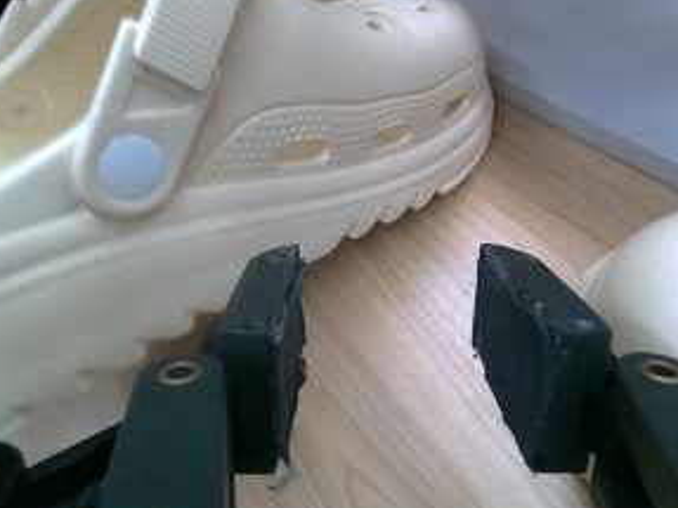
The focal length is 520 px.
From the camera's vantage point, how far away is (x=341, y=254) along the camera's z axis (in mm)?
220

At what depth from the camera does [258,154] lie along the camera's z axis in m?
0.148

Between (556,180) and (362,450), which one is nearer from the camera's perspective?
(362,450)

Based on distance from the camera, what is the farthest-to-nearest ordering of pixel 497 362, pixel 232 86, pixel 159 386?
1. pixel 232 86
2. pixel 497 362
3. pixel 159 386

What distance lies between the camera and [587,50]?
0.237 m

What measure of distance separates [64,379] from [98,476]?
72 millimetres

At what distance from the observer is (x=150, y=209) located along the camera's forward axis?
5.13 inches

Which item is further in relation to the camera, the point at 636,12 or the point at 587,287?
the point at 636,12

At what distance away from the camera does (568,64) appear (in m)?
0.235

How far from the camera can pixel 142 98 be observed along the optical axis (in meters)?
0.119

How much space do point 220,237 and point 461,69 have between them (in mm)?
111

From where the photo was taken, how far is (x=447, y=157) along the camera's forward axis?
20.2cm

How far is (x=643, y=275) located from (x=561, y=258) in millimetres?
72

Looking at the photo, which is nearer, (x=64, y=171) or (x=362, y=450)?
(x=64, y=171)

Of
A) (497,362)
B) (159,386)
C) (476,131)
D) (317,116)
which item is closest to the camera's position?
(159,386)

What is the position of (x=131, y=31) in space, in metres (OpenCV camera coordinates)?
(-0.044, -0.047, 0.109)

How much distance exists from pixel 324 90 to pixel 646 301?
10.3cm

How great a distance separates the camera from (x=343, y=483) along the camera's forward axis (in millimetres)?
172

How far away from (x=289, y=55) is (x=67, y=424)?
16.8cm

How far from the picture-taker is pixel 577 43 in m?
0.241

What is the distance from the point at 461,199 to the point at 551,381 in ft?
0.509

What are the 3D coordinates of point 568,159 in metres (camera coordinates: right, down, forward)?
(0.098, -0.041, 0.218)

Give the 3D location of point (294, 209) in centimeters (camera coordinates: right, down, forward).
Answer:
(-1.4, -1.4, 16.3)
